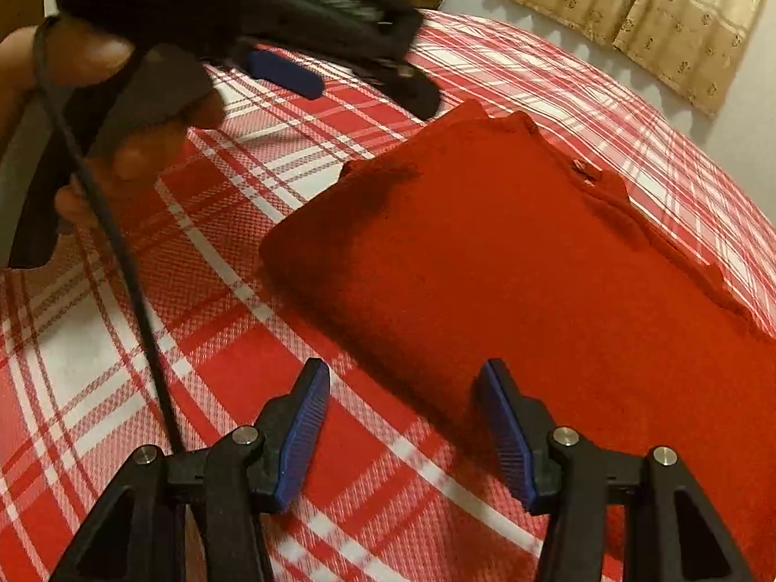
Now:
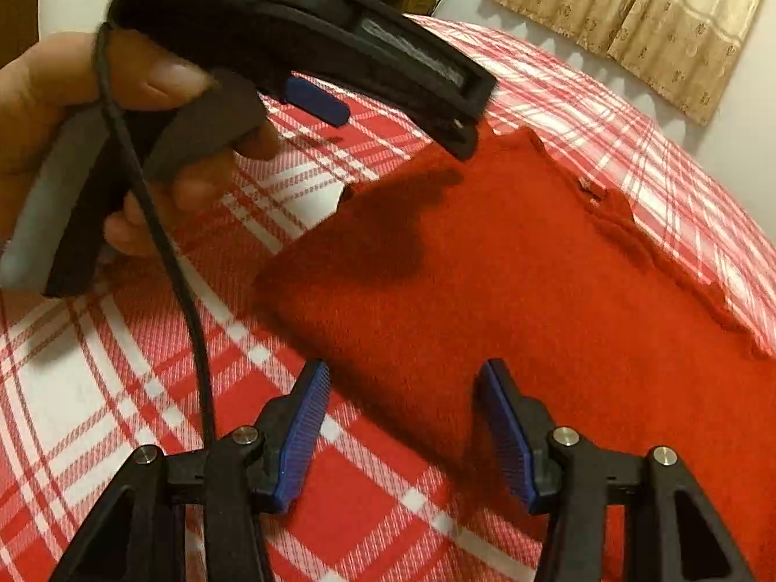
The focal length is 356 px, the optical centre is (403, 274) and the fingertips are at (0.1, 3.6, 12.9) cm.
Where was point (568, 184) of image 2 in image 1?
[562, 165]
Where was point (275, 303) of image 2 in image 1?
[279, 268]
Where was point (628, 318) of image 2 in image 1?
[626, 297]
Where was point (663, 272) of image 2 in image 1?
[659, 252]
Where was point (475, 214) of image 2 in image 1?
[468, 193]
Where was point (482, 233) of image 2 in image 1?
[476, 212]
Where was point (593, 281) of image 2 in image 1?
[589, 261]
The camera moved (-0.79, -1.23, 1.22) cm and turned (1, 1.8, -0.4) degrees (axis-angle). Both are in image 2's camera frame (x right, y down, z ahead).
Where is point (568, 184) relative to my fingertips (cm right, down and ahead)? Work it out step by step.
In image 1: (562, 165)
Lens distortion: large, but it mostly cancels out here
Corrected for the turn = (562, 165) rotated by (-1, -1.8, 0.4) degrees = (549, 174)
Shift in x = 549 - 568 = -19 px
Pixels from centre = 549 - 403 = 146 px
Depth = (focal length × move right - pixels from centre × move ahead) / shift = (356 × (-0.79) - 146 × 1.22) / (-19) = (-281.24 - 178.12) / (-19) = -459.36 / (-19) = 24.2 cm
Right of the camera ≈ 12.5 cm
Down from the camera ≈ -6.8 cm
From the fingertips = (right, down, depth) - fingertips = (12.5, -6.8, 24.2) - (0.1, 3.6, 12.9) = (12.4, -10.4, 11.3) cm
Between the fingers? no
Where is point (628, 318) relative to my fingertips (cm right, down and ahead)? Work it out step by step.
In image 1: (626, 297)
Lens distortion: too large to triangulate
Depth by eye ≈ 16.9 cm
Right of the camera ≈ 12.6 cm
Down from the camera ≈ 2.4 cm
From the fingertips = (right, down, depth) - fingertips = (12.6, 2.4, 16.9) - (0.1, 3.6, 12.9) = (12.5, -1.2, 4.0) cm
Between the fingers? no
